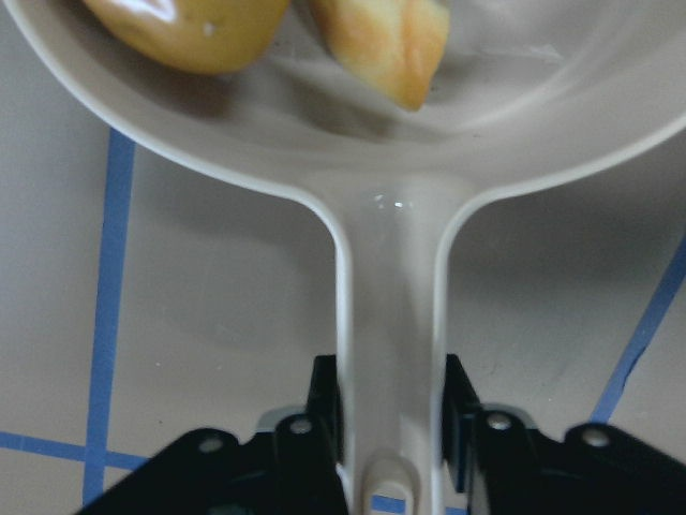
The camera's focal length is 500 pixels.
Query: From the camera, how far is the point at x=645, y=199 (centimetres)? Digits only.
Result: 20.8
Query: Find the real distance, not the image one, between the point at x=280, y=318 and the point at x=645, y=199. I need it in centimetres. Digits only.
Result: 16.3
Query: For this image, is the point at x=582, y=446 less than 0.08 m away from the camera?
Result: Nope.
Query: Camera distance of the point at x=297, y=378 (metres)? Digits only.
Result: 0.232
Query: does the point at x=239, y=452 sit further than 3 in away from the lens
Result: Yep.
